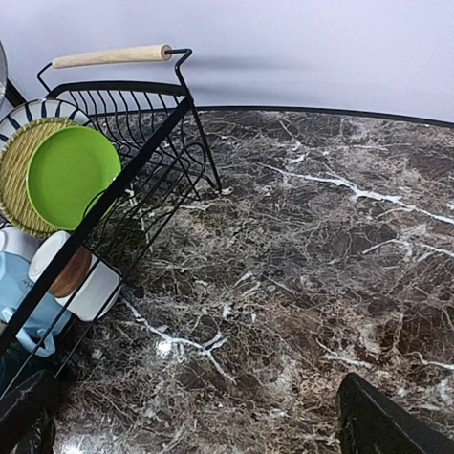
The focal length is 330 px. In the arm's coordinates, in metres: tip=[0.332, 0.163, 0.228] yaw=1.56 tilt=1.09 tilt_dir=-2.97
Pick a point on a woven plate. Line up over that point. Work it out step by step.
Woven plate: pixel (15, 155)
Spot straight below the gripper: (277, 416)
Offset right in the picture ≈ -0.286 m
Offset up in the picture ≈ 0.302 m
Picture right, in the arm's axes = (cos(yaw), sin(yaw)) = (cos(1.56), sin(1.56)) = (0.011, 1.000)
Picture up, in the arm's axes = (-sin(yaw), cos(yaw)) = (-1.000, 0.011)
Move = offset right × picture right + offset up × picture up = -0.286 × (0.011, 1.000) + 0.302 × (-1.000, 0.011) = (-0.305, -0.283) m
Target = tip + move = (0.332, 0.163) + (-0.305, -0.283) = (0.027, -0.120) m
Length of the move = √((-0.305)² + (-0.283)²) = 0.416 m
Lined up already (within 0.02 m)? 0.416 ≥ 0.02, so no
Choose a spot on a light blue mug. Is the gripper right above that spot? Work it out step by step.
Light blue mug: pixel (2, 284)
Spot straight below the gripper: (277, 416)
Offset right in the picture ≈ -0.250 m
Offset up in the picture ≈ 0.116 m
Picture right, in the arm's axes = (cos(yaw), sin(yaw)) = (cos(1.56), sin(1.56)) = (0.011, 1.000)
Picture up, in the arm's axes = (-sin(yaw), cos(yaw)) = (-1.000, 0.011)
Move = offset right × picture right + offset up × picture up = -0.250 × (0.011, 1.000) + 0.116 × (-1.000, 0.011) = (-0.119, -0.249) m
Target = tip + move = (0.332, 0.163) + (-0.119, -0.249) = (0.213, -0.086) m
Length of the move = √((-0.119)² + (-0.249)²) = 0.276 m
Lined up (within 0.02 m)? 0.276 ≥ 0.02, so no
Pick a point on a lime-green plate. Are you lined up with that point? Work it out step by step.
Lime-green plate: pixel (75, 164)
Spot straight below the gripper: (277, 416)
Offset right in the picture ≈ -0.231 m
Offset up in the picture ≈ 0.322 m
Picture right, in the arm's axes = (cos(yaw), sin(yaw)) = (cos(1.56), sin(1.56)) = (0.011, 1.000)
Picture up, in the arm's axes = (-sin(yaw), cos(yaw)) = (-1.000, 0.011)
Move = offset right × picture right + offset up × picture up = -0.231 × (0.011, 1.000) + 0.322 × (-1.000, 0.011) = (-0.325, -0.227) m
Target = tip + move = (0.332, 0.163) + (-0.325, -0.227) = (0.007, -0.064) m
Length of the move = √((-0.325)² + (-0.227)²) = 0.396 m
Lined up (within 0.02 m)? 0.396 ≥ 0.02, so no
